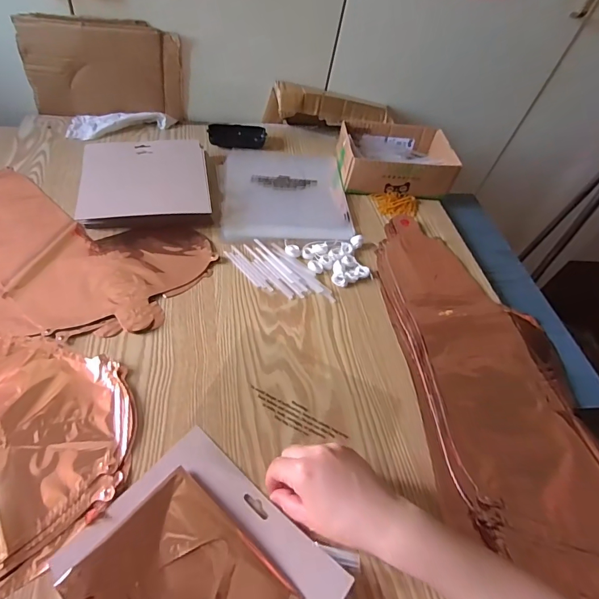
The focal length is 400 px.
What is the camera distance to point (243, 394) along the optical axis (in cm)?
47.0

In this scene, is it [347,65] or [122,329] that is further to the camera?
[347,65]

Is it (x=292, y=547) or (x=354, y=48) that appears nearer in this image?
(x=292, y=547)

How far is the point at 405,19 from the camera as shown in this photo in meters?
0.721

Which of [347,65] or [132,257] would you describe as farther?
[347,65]

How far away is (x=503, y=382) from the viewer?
0.541 metres

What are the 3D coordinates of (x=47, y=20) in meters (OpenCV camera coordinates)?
(-0.425, -0.474, 0.578)

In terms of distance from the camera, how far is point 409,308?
0.581 meters

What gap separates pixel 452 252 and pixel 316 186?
0.793 ft

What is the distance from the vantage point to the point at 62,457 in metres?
0.388

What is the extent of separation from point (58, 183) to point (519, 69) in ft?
3.053

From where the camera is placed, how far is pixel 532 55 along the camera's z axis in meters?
0.830

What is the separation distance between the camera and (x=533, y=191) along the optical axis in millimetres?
1242

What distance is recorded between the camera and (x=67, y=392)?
0.428 meters

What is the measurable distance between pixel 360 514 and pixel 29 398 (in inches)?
13.73

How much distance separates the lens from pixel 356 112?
2.594 ft

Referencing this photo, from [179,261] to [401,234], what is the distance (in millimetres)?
350

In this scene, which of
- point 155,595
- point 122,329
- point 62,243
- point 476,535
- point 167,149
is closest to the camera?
point 155,595

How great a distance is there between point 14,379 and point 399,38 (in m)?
0.844

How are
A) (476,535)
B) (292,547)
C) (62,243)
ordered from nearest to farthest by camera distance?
1. (292,547)
2. (476,535)
3. (62,243)

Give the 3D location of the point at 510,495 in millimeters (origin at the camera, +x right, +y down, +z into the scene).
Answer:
(202, 188, 461)

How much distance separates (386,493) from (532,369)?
0.316m

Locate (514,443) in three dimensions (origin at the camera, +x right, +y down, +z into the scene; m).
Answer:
(0.226, 0.149, 0.497)
